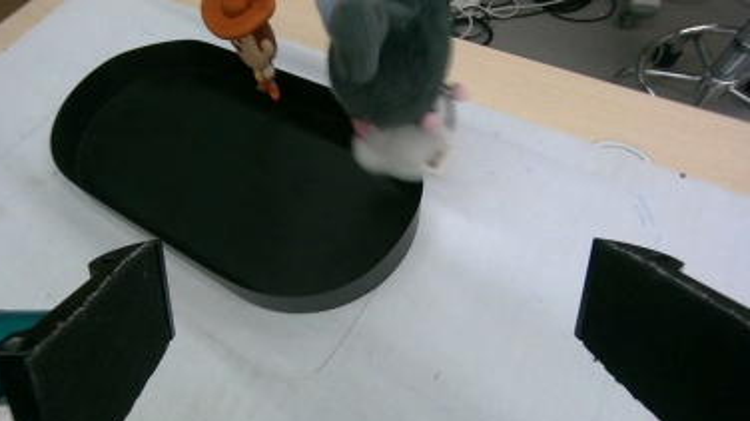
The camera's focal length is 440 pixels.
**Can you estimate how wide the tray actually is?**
around 0.153 m

